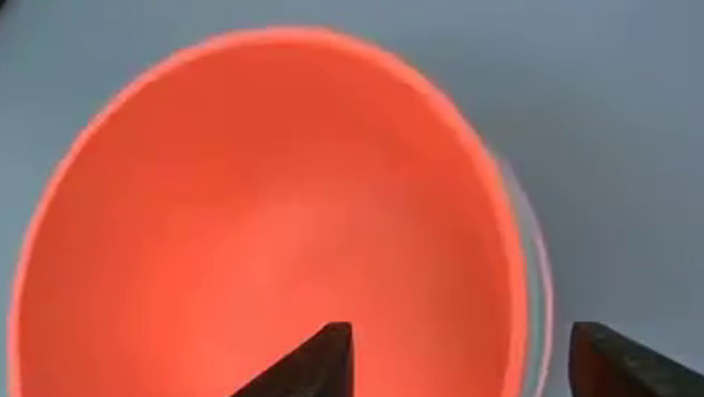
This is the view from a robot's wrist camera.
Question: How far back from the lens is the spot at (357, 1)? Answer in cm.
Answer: About 31.6 centimetres from the camera.

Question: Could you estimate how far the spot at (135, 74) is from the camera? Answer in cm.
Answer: Somewhere near 36.4 centimetres.

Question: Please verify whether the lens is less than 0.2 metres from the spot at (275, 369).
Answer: Yes

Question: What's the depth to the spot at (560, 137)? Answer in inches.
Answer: The camera is 10.5 inches from the spot at (560, 137).

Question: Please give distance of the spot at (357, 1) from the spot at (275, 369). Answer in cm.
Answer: ~25.7 centimetres

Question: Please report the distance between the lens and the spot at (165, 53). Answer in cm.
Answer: About 35.7 centimetres.

